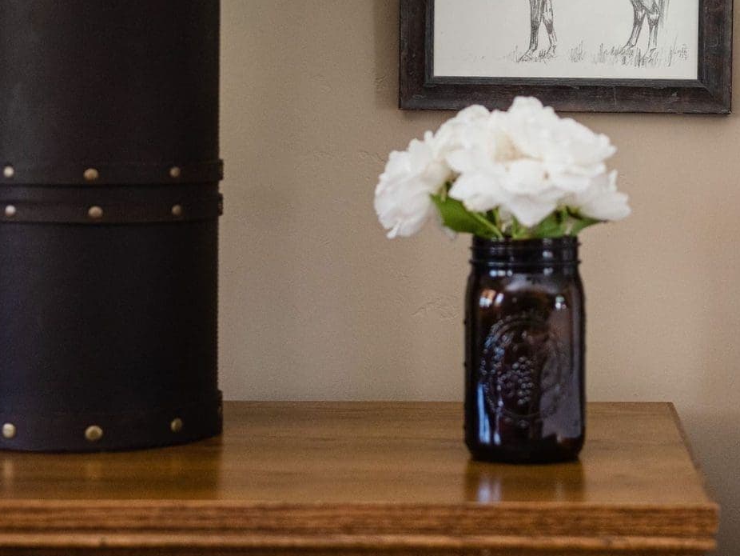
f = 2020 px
> Please tell me the depth of the point at [500, 314] as seen from the camera.
1.59 m
> Say the depth of the amber glass mason jar.
1.58 m
> Guess how far the point at [537, 276] is from the lens.
1.59 m
